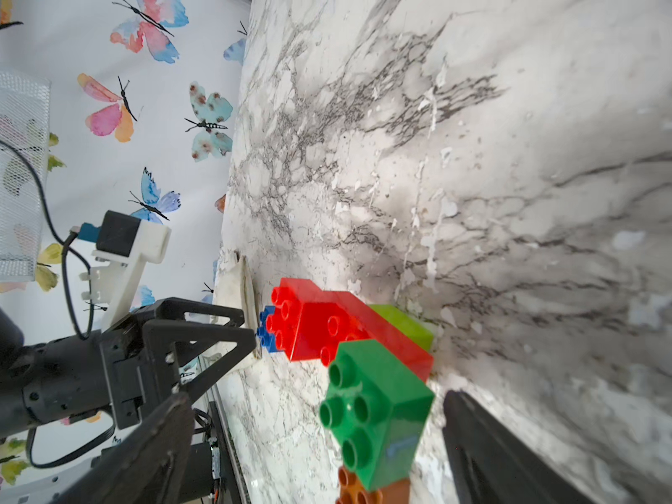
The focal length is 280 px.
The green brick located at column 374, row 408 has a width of 33 mm.
